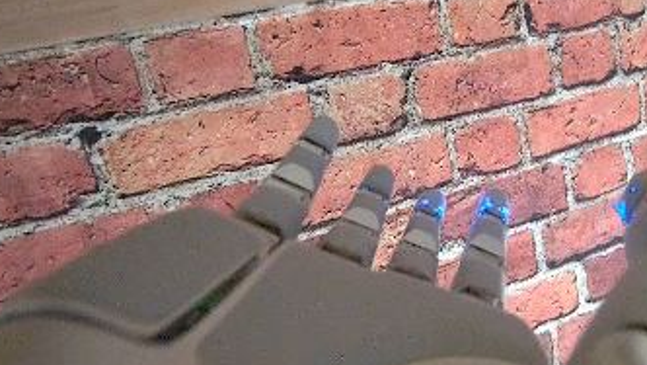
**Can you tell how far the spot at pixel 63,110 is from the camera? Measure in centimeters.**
about 46.0 centimeters

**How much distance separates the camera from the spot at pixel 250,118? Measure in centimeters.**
about 46.3 centimeters

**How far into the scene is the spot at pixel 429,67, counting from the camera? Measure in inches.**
about 18.2 inches

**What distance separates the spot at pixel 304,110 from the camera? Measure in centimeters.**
about 46.2 centimeters

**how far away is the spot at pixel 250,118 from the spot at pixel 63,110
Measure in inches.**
about 6.0 inches

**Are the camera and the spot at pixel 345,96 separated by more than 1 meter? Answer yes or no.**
no

